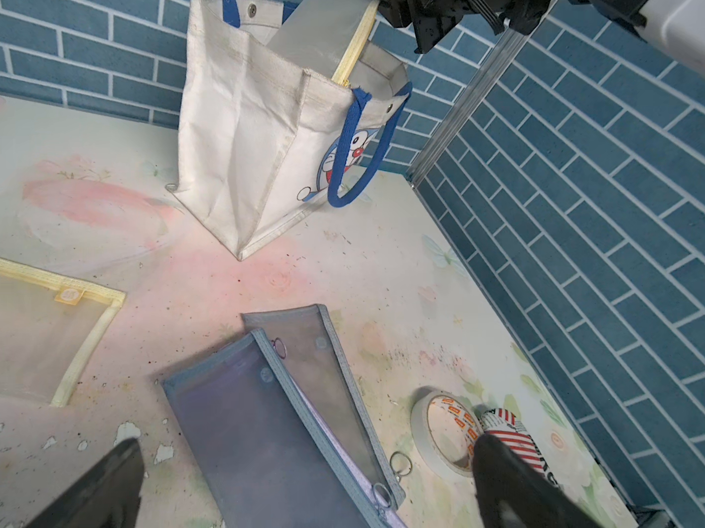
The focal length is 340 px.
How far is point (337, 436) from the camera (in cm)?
36.9
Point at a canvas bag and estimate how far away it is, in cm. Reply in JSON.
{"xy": [266, 118], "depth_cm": 37.0}
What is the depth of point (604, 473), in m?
0.57
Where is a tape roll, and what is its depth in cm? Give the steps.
Location: (443, 421)
Edges: (435, 472), (452, 396)
Size in the image = sqrt((452 - 435)^2 + (472 - 396)^2) = 78 px
Actual size ≈ 9.1 cm
Distance = focal length * actual size / size in the image = 340 * 9.1 / 78 = 39.7 cm
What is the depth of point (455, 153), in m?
0.82
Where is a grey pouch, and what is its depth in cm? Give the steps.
Location: (280, 479)
Edges: (213, 494), (318, 425)
Size in the image = sqrt((318 - 213)^2 + (494 - 425)^2) = 126 px
Actual size ≈ 11.4 cm
Distance = focal length * actual size / size in the image = 340 * 11.4 / 126 = 30.8 cm
